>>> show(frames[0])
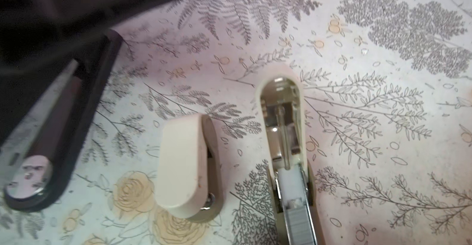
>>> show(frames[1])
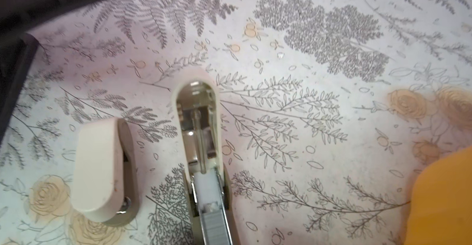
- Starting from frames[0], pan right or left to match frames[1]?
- right
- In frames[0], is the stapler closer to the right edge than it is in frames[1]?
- yes
